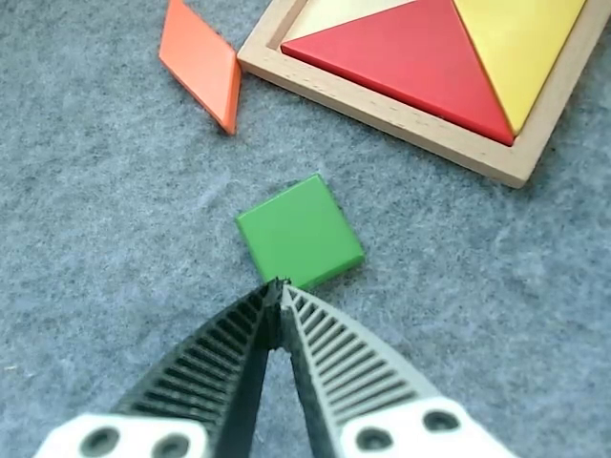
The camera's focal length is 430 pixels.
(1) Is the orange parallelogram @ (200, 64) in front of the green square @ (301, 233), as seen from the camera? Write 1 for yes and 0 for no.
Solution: 0
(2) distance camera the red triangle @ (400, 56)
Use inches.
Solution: approximately 6.4 in
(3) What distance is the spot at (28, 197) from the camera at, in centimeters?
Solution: approximately 18.6 cm
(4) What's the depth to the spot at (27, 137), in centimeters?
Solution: approximately 19.4 cm
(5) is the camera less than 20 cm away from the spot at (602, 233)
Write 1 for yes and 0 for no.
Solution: 1
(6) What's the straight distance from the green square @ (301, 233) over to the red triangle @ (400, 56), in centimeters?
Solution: approximately 7.7 cm
